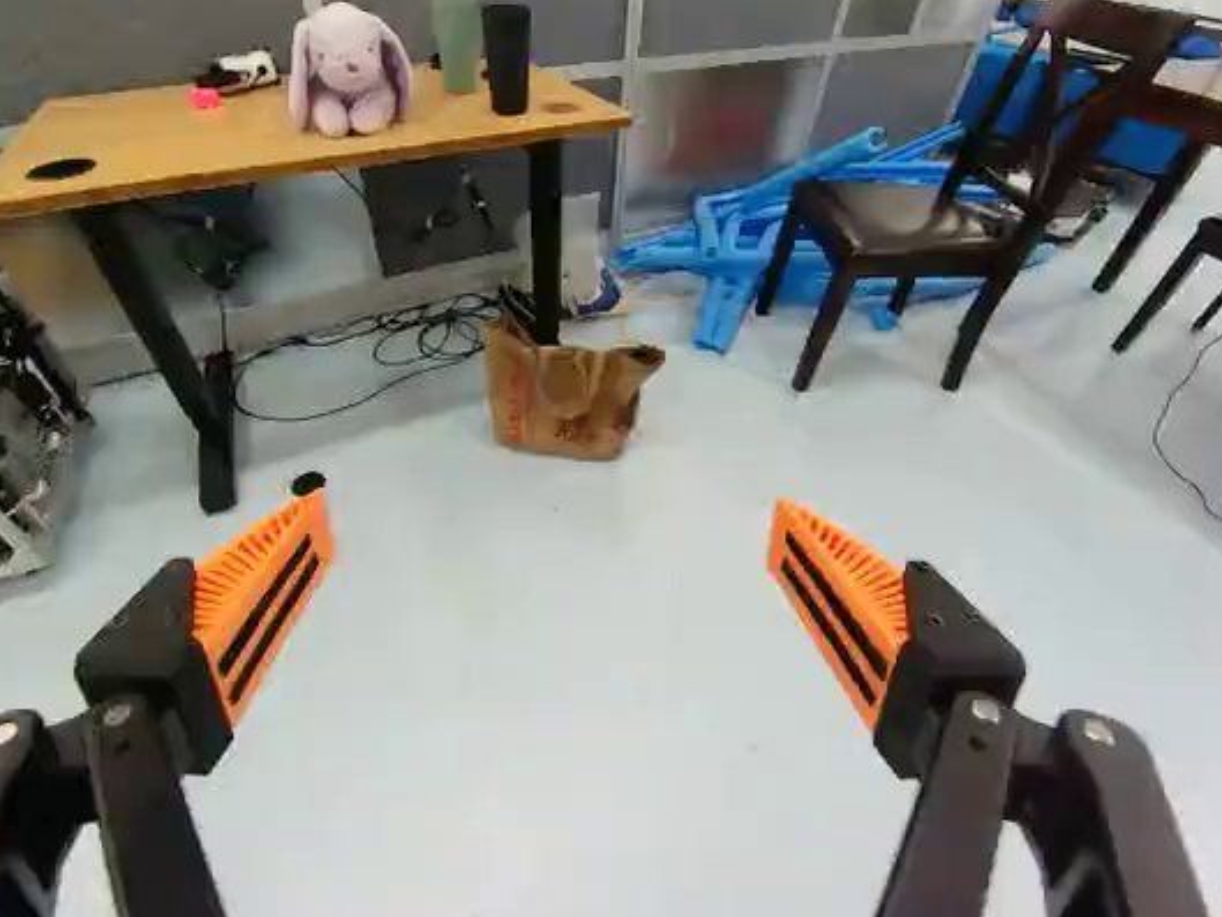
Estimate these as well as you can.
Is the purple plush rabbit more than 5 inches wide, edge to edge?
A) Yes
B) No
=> A) Yes
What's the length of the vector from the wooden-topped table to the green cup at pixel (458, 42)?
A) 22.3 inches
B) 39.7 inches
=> A) 22.3 inches
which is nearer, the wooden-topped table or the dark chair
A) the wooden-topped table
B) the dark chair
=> A) the wooden-topped table
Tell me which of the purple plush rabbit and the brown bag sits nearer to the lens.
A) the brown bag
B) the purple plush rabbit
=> B) the purple plush rabbit
